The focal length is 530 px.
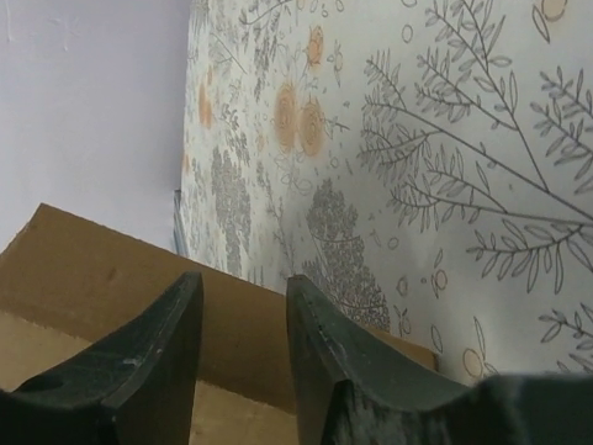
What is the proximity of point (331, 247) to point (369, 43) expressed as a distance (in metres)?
0.092

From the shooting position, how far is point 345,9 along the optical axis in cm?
22.4

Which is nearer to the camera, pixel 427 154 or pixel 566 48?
pixel 566 48

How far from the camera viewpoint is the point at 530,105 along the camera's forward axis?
5.24 inches

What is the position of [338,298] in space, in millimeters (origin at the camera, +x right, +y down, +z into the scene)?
(18, 35, 246)

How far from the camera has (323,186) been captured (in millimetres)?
257

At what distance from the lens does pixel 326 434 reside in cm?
8.3

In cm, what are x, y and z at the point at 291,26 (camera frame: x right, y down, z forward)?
(-0.3, -10.6, 28.8)

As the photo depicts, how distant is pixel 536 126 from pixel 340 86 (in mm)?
114

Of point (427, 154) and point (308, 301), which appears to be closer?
point (308, 301)

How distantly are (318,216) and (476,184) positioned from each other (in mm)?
119

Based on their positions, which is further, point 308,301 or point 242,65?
point 242,65

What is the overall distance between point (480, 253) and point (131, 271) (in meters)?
0.101

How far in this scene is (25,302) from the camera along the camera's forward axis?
142 millimetres

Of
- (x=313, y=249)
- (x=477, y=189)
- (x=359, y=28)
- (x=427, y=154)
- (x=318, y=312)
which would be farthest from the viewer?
(x=313, y=249)

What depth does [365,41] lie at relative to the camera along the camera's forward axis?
210 mm

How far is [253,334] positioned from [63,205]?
696 millimetres

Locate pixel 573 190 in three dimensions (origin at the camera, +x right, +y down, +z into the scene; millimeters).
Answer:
(61, -7, 123)

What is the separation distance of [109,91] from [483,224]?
0.634m

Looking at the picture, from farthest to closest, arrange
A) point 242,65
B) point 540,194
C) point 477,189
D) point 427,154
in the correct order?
point 242,65 → point 427,154 → point 477,189 → point 540,194

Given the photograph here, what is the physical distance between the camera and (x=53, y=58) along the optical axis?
638 millimetres

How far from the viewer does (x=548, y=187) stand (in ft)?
0.426

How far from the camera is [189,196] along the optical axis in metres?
0.684
